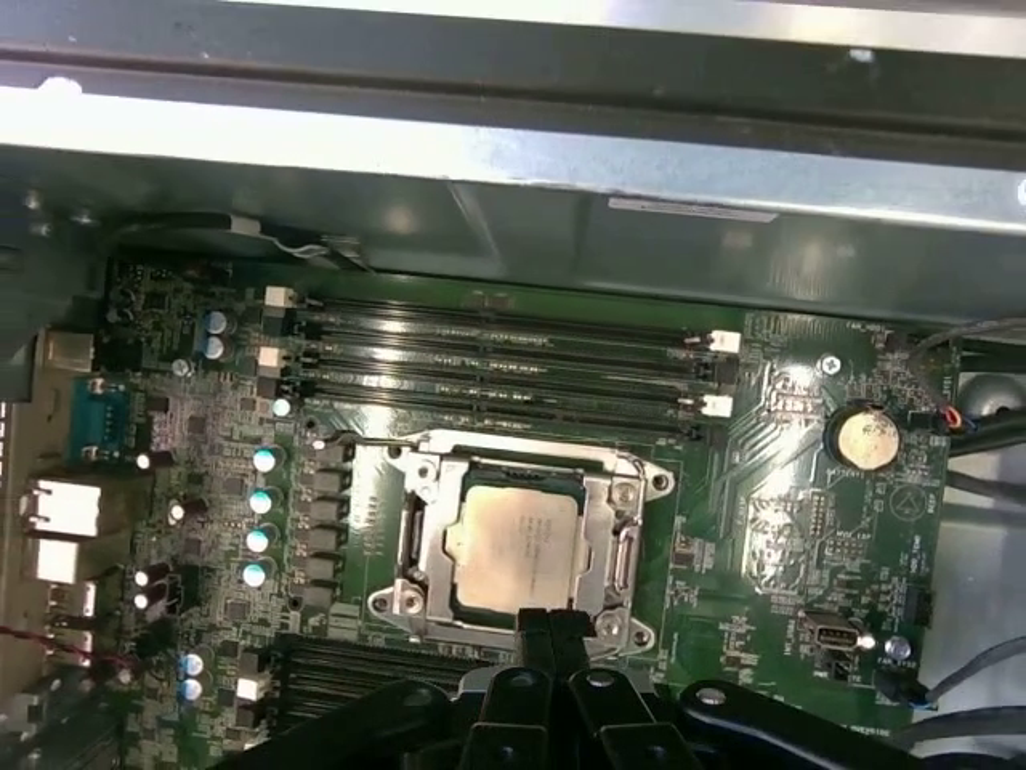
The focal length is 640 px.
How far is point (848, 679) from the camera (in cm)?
22.1
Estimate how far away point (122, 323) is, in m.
0.23
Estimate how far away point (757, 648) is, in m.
0.22
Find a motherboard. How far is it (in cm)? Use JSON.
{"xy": [390, 461], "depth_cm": 23.0}
